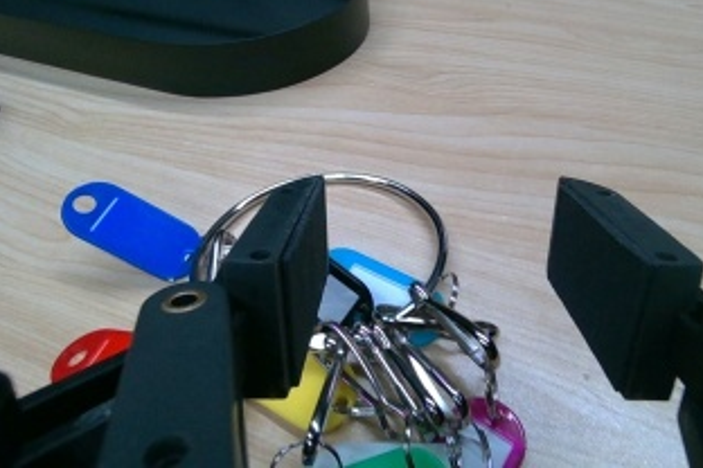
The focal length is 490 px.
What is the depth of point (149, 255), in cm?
16.3
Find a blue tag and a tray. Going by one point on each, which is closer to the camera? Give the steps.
Blue tag: pixel (111, 217), depth ≈ 16.1 cm
Tray: pixel (188, 12), depth ≈ 31.6 cm
Compare the depths: 16.1 < 31.6
Answer: blue tag
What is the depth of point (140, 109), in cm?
24.2
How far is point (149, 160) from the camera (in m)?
0.21
